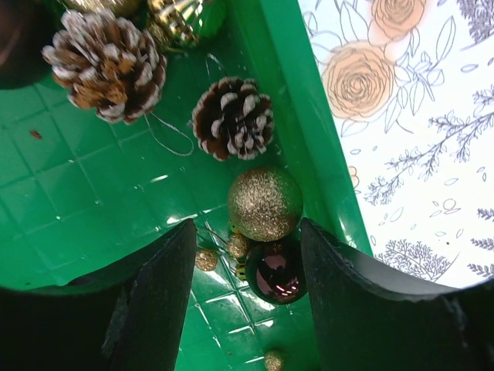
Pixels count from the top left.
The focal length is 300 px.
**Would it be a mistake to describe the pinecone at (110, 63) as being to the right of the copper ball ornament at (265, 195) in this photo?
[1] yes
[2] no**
1

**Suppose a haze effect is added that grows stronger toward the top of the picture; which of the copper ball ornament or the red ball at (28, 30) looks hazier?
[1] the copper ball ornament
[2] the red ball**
2

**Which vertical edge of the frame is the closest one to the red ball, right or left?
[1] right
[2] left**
2

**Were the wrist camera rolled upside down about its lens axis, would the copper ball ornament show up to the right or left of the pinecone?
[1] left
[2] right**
1

